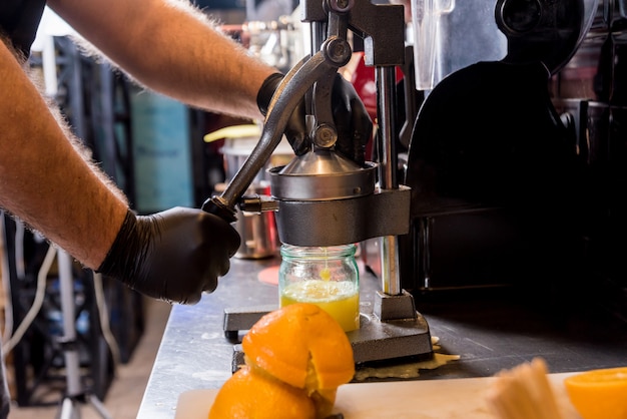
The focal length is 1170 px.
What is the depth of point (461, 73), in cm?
139.3
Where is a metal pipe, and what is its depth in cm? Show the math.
Position in the image: (388, 172)
Edges: (384, 66), (394, 295)
Size in pixels = √((394 - 384)² + (295 - 66)²) = 229 px
Actual size ≈ 25.0 cm
Distance = focal length · actual size / size in pixels = 1170 · 25.0 / 229 = 127.7 cm
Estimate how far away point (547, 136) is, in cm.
145.5
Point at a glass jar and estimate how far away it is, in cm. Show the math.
Position in the image: (322, 281)
Edges: (280, 253), (359, 305)
Size in pixels = √((359 - 280)² + (305 - 253)²) = 95 px
Actual size ≈ 10.5 cm
Distance = focal length · actual size / size in pixels = 1170 · 10.5 / 95 = 129.3 cm
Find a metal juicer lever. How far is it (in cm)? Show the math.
Position in the image: (276, 122)
Edges: (216, 215), (335, 40)
Size in pixels = √((335 - 216)² + (215 - 40)²) = 212 px
Actual size ≈ 21.8 cm
Distance = focal length · actual size / size in pixels = 1170 · 21.8 / 212 = 120.3 cm
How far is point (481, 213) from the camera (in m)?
1.469
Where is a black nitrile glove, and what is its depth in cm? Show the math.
Position in the image: (171, 254)
Edges: (102, 262), (238, 246)
Size in pixels = √((238 - 102)² + (262 - 246)²) = 137 px
Actual size ≈ 14.5 cm
Distance = focal length · actual size / size in pixels = 1170 · 14.5 / 137 = 123.8 cm
